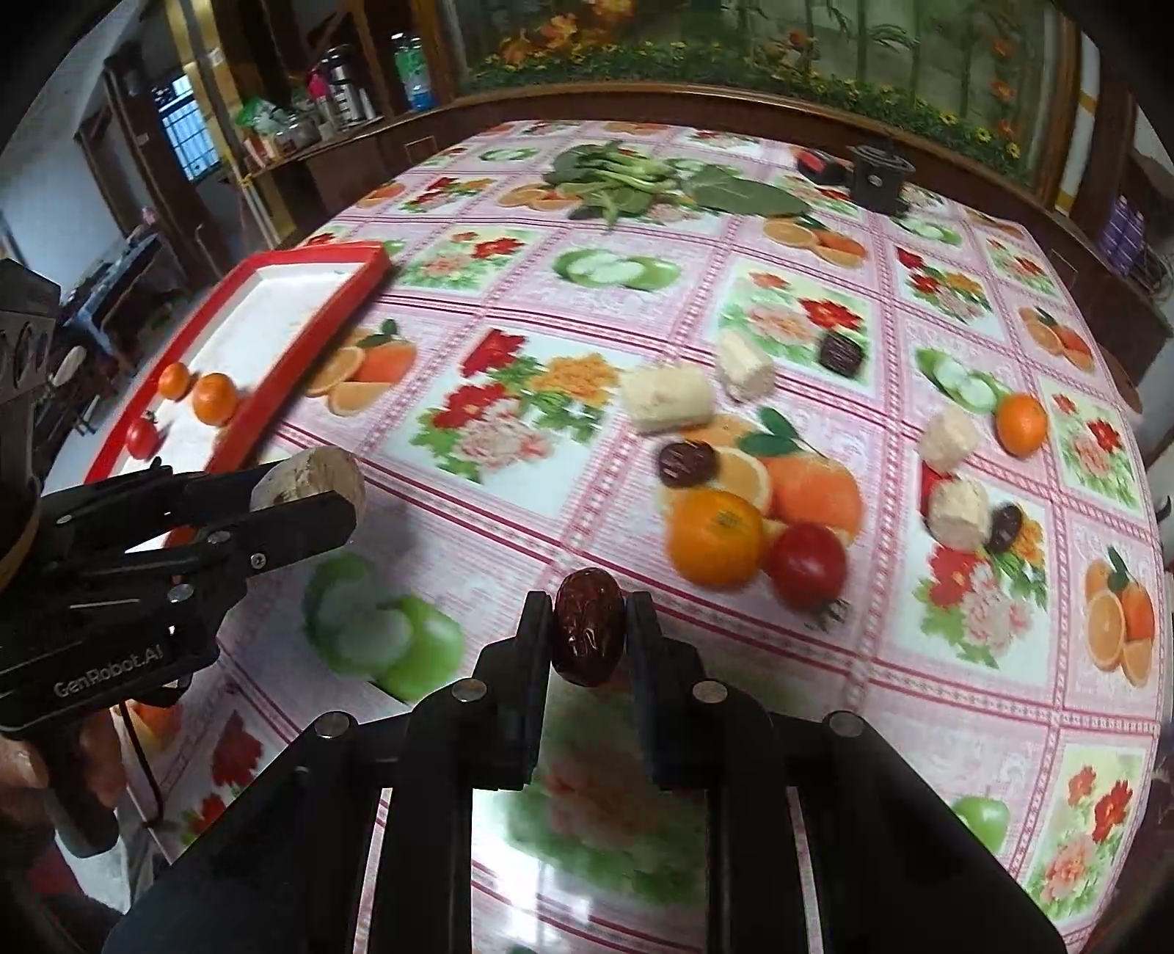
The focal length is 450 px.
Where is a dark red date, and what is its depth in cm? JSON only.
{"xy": [589, 637], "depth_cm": 10.6}
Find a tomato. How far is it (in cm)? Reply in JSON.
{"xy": [808, 563], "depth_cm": 13.6}
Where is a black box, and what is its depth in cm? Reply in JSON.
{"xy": [877, 177], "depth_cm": 28.4}
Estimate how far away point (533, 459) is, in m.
0.197
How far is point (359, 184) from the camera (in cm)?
117.4
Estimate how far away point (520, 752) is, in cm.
6.5
